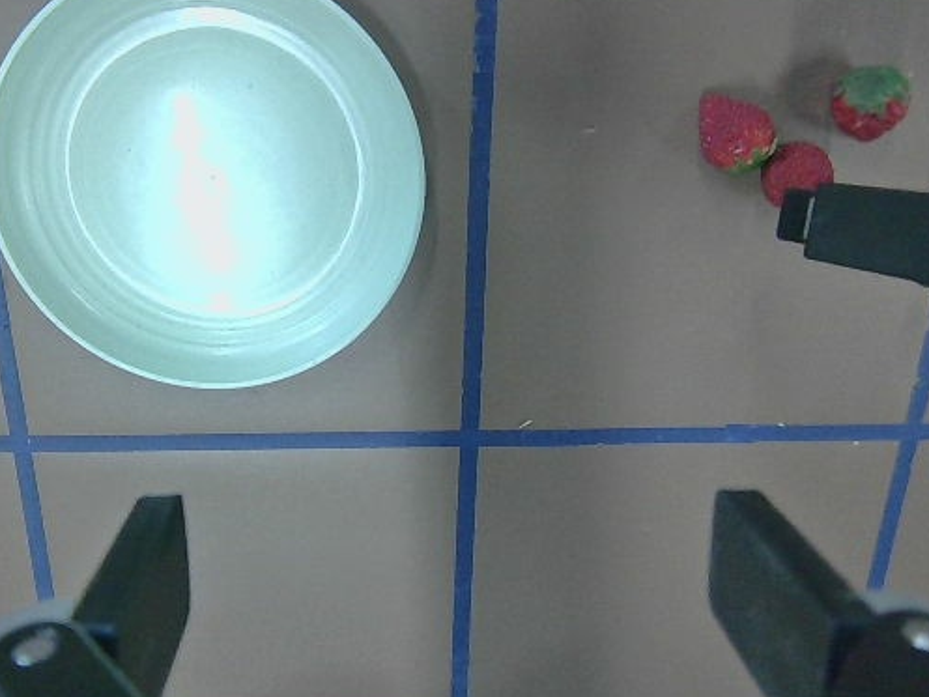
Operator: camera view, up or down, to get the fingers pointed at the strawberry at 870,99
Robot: Up
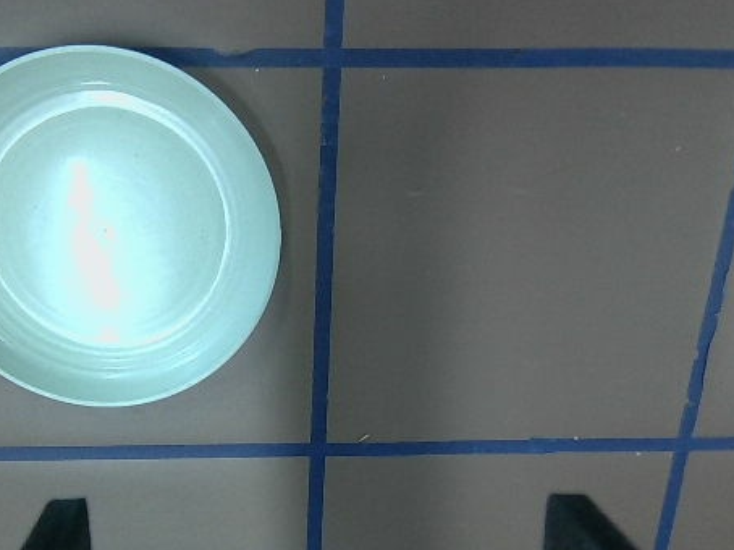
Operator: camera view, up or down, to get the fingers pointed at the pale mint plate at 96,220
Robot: Up
